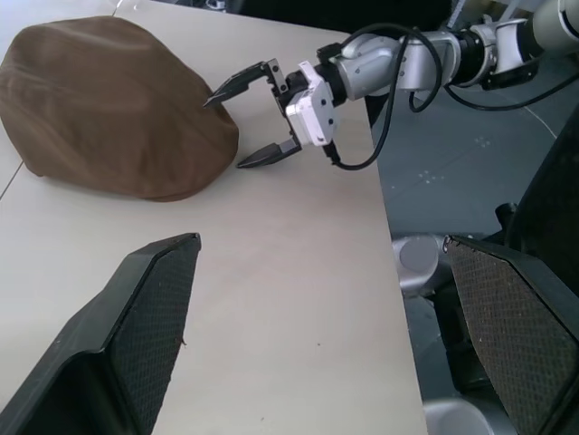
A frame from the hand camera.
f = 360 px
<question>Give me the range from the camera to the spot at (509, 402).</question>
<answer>7.5 centimetres</answer>
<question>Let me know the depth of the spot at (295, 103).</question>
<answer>32.1 centimetres</answer>
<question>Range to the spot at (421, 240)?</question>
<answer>49.1 centimetres</answer>
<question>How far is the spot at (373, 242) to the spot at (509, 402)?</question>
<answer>31.2 centimetres</answer>
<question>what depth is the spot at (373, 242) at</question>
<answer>38.4 centimetres</answer>
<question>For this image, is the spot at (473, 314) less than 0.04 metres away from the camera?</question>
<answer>nope</answer>
